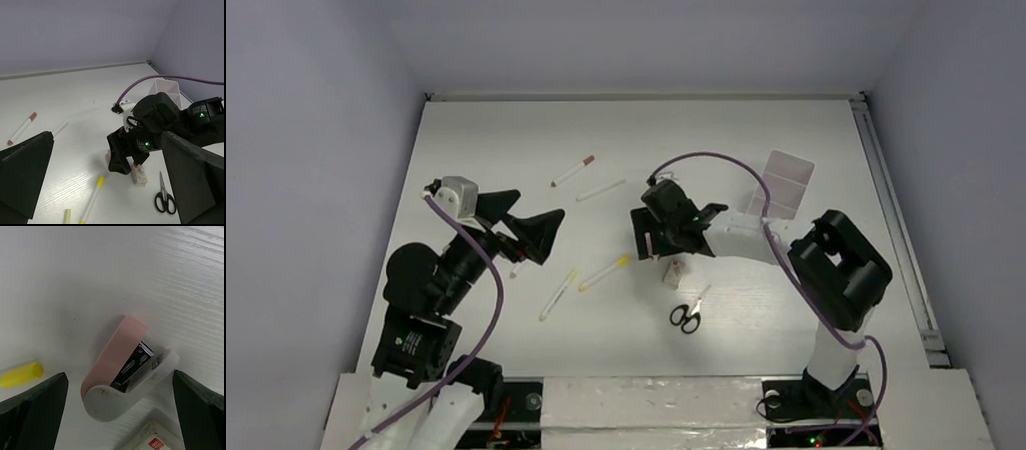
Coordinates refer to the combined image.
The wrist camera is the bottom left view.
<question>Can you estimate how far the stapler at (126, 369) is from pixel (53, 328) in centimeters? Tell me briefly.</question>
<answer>The vector from pixel (53, 328) to the stapler at (126, 369) has a length of 6.3 cm.</answer>
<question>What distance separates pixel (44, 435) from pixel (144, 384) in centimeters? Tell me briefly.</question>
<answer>The distance of pixel (44, 435) from pixel (144, 384) is about 6.0 cm.</answer>
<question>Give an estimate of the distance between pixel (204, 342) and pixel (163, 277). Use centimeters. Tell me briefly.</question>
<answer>From pixel (204, 342) to pixel (163, 277) it is 5.1 cm.</answer>
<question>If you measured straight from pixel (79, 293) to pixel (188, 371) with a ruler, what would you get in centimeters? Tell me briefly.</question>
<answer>Pixel (79, 293) and pixel (188, 371) are 9.2 cm apart.</answer>
